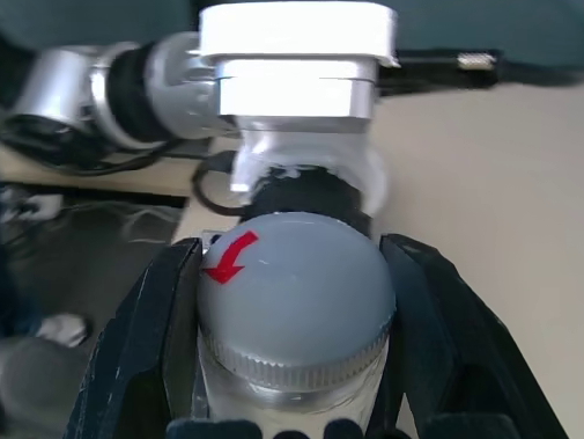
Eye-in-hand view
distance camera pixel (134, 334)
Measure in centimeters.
Somewhere near 8.3 centimeters.
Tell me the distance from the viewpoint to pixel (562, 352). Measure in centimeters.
It's roughly 34.6 centimeters from the lens.
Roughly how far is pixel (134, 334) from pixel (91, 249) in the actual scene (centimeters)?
approx 123.7 centimeters
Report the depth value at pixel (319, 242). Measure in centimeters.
12.7 centimeters.
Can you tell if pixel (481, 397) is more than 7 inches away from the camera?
Nope.
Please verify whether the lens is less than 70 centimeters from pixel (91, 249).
Nope.
